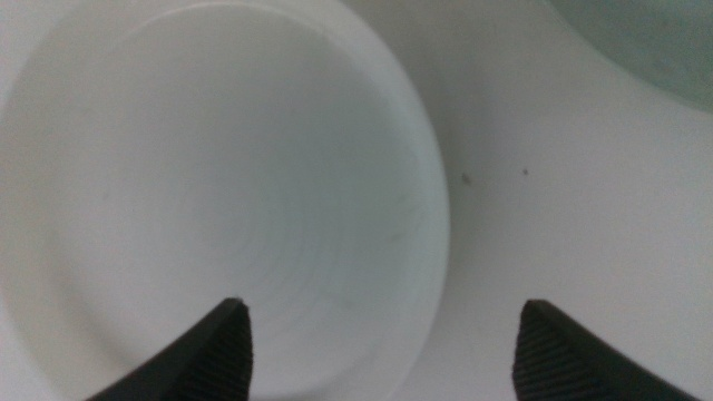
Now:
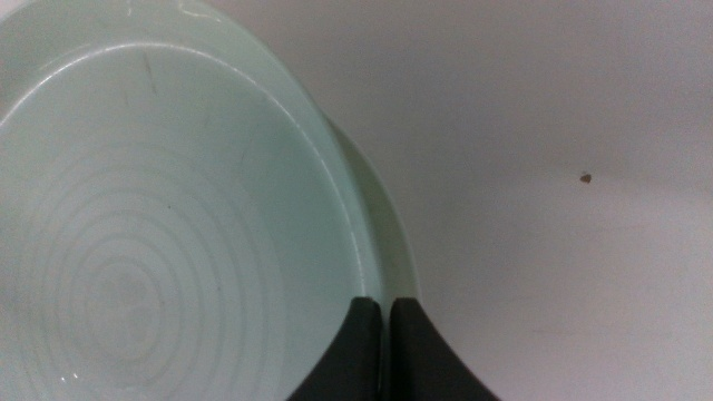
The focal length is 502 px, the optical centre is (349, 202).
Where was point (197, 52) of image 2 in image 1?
out of view
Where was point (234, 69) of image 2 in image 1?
out of view
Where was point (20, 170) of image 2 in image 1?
out of view
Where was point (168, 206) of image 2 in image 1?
out of view
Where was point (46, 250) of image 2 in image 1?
out of view
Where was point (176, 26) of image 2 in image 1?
out of view
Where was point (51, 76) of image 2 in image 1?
out of view
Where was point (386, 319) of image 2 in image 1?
on the gripper
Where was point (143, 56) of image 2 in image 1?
out of view
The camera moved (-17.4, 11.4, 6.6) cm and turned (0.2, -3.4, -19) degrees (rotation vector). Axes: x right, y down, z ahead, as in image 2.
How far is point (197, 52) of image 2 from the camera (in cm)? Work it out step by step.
In image 1: out of view, so can't triangulate
Depth by eye: about 18.1 cm
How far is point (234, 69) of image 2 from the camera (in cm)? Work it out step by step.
In image 1: out of view, so can't triangulate
Depth by eye: about 17.8 cm
